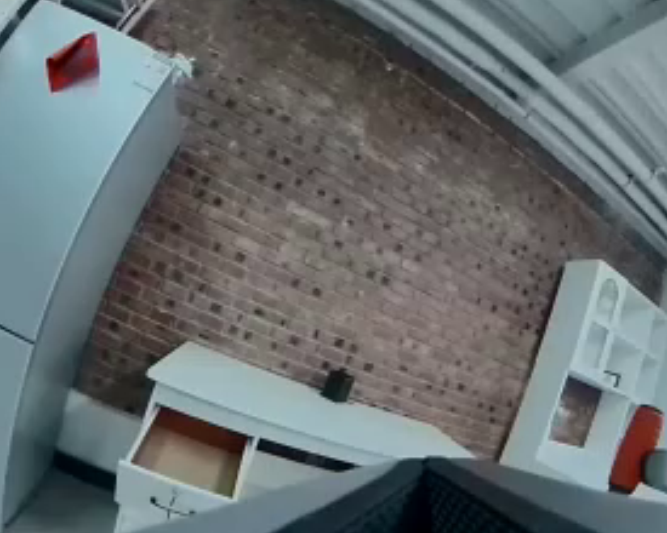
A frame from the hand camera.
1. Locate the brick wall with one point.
[352, 204]
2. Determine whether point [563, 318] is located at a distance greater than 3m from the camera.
no
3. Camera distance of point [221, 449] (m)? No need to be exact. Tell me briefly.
1.1m from the camera.
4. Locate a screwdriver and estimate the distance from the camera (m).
The camera can't see the screwdriver from here.
